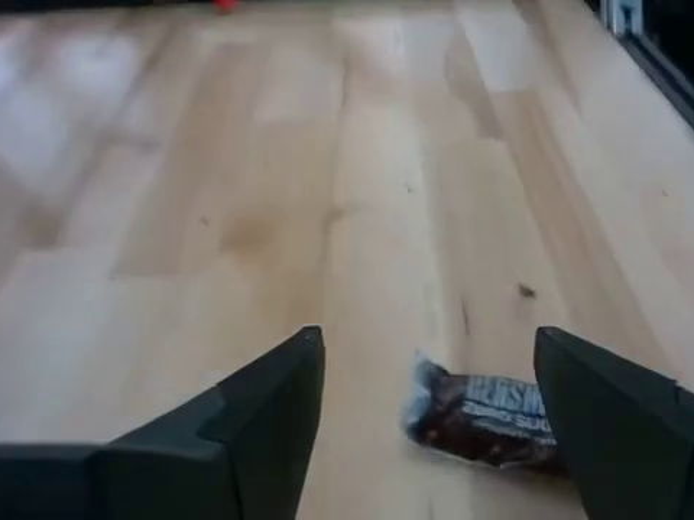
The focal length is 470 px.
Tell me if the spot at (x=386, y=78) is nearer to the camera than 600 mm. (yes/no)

Yes.

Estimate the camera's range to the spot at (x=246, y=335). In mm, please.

171 mm.

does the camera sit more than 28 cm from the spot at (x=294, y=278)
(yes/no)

No.

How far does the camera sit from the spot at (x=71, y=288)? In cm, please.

19.6 cm.

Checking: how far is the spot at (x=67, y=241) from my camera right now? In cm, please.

21.5 cm.

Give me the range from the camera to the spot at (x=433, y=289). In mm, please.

176 mm.

